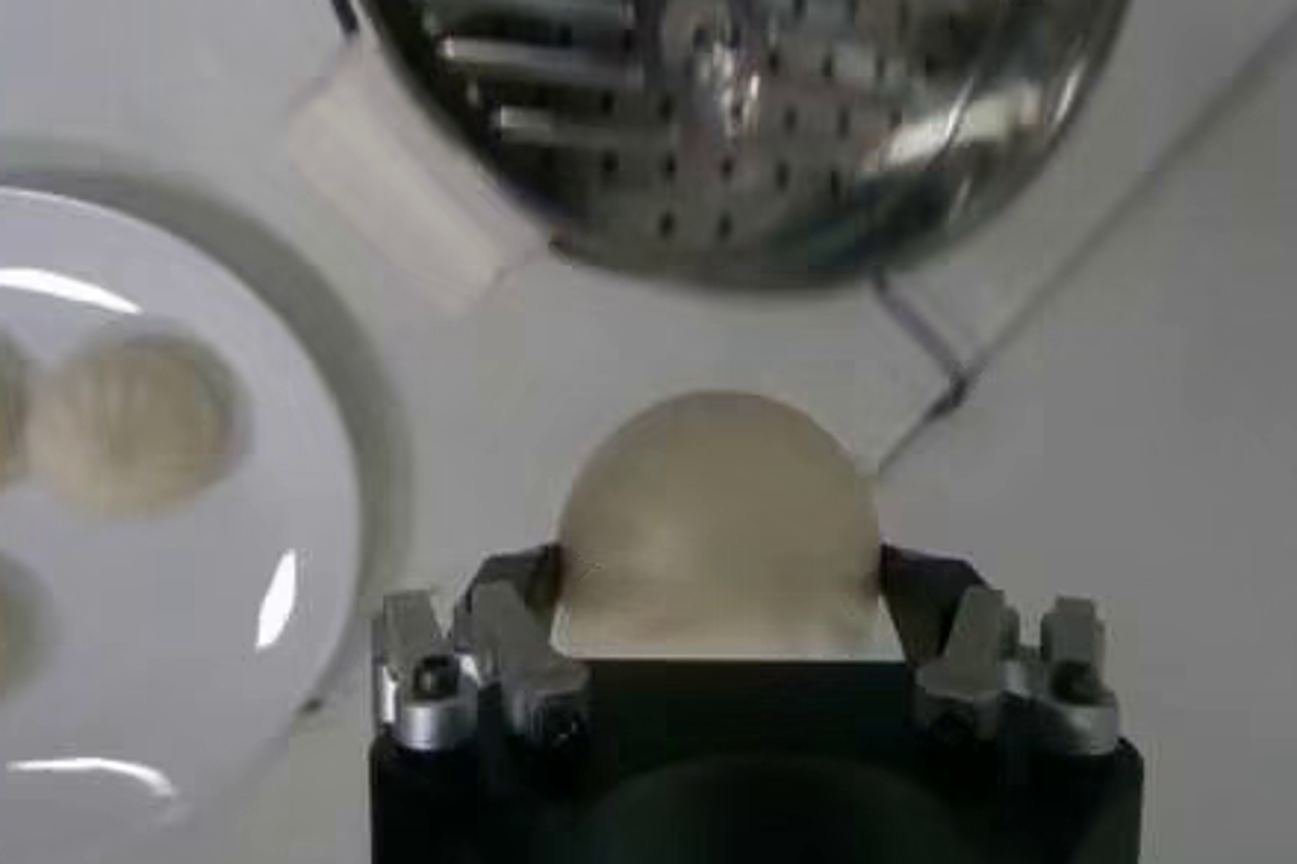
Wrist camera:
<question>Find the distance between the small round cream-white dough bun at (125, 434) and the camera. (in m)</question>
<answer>0.465</answer>
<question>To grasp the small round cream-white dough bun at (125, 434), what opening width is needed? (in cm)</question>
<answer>9.2</answer>
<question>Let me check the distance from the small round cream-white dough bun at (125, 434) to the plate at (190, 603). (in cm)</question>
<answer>9.2</answer>
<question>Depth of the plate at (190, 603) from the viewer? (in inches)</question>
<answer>19.2</answer>
